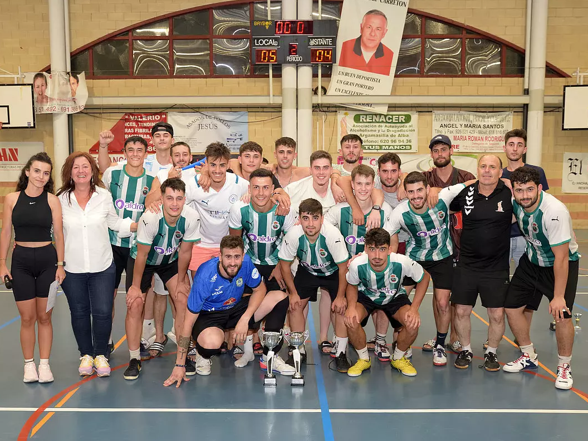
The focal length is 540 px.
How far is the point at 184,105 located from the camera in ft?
54.4

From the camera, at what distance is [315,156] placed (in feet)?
19.3

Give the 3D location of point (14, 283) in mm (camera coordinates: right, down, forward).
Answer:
(-2548, 572, 4859)

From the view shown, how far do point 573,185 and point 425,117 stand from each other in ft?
16.9

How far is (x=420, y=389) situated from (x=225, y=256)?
2.19 metres

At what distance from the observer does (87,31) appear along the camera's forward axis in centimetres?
1648

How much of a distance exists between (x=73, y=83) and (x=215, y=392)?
44.4ft

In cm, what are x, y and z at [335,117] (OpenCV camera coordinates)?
(128, -318, 1665)

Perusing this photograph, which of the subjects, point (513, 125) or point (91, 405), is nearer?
point (91, 405)

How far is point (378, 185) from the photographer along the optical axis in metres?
6.40

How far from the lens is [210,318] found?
536 cm

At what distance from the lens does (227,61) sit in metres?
16.6

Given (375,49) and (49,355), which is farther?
(375,49)

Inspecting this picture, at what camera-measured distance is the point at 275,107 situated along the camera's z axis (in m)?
16.6

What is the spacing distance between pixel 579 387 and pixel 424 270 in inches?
69.3

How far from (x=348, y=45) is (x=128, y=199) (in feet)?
38.0

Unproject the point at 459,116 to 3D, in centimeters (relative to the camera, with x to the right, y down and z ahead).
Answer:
(512, -321, 1674)

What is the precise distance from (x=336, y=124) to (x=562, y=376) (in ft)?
40.9

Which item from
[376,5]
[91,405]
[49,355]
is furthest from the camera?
[376,5]

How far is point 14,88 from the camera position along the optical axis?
1531cm

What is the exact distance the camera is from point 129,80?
1661 centimetres

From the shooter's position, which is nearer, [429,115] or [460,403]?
[460,403]

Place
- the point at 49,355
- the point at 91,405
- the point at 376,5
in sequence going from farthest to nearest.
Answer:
the point at 376,5 → the point at 49,355 → the point at 91,405
